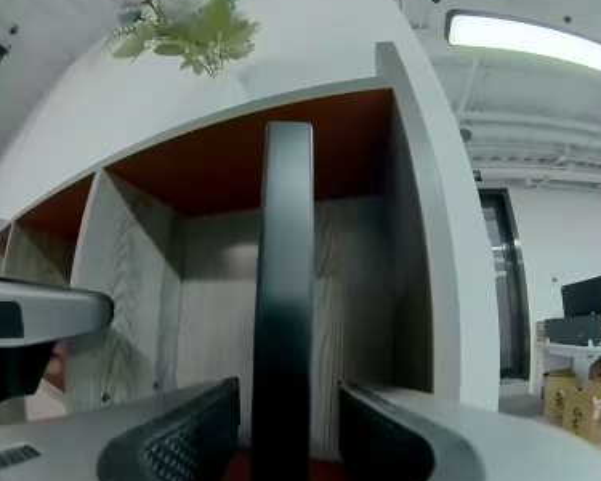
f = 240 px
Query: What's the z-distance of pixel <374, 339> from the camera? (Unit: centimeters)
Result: 26.1cm
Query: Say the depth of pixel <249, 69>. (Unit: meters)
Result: 0.496m
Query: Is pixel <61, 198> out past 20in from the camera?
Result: No
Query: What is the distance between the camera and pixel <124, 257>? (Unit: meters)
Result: 0.260m
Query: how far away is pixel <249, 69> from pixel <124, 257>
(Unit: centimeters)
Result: 49.2cm
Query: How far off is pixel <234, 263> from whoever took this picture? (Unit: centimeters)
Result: 33.7cm
